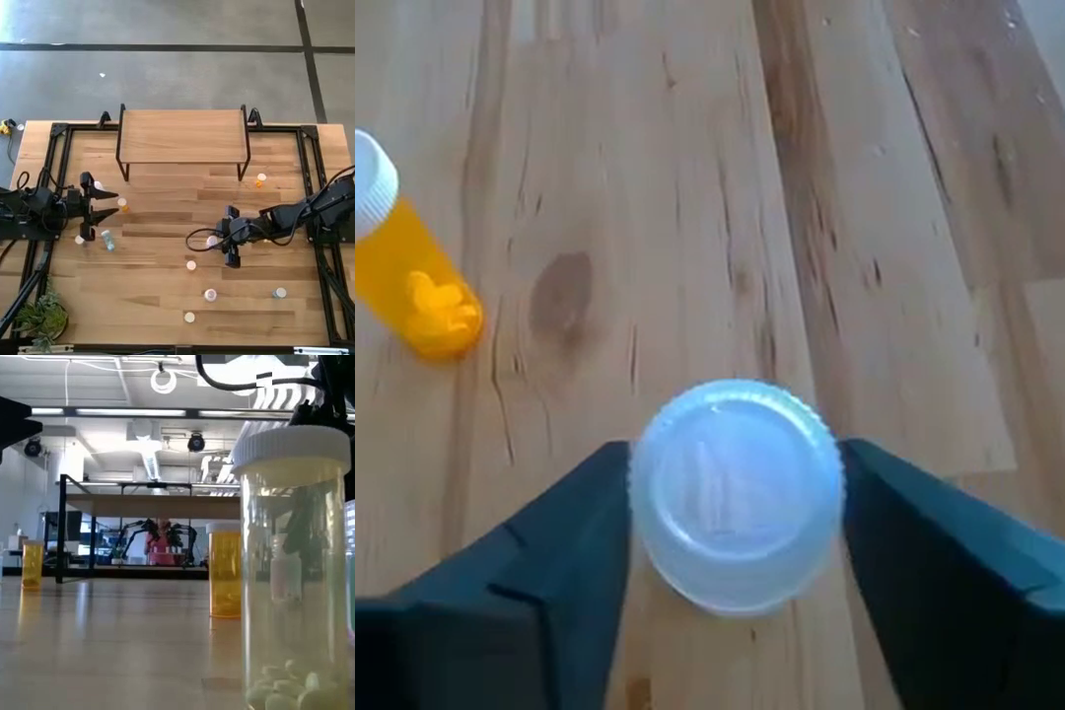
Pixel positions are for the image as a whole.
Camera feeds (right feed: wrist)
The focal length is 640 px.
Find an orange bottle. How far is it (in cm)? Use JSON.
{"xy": [365, 235], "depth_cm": 12.5}
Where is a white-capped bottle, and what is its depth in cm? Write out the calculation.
Position in the image: (736, 491)
Edge pixels: (735, 380), (735, 616)
Span in pixels = 616 − 380 = 236 px
Actual span ≈ 3.6 cm
Distance from the camera = focal length × actual span / span in pixels = 640 × 3.6 / 236 = 9.8 cm
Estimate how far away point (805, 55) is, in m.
0.21
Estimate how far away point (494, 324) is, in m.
0.17
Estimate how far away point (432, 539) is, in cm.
15.0
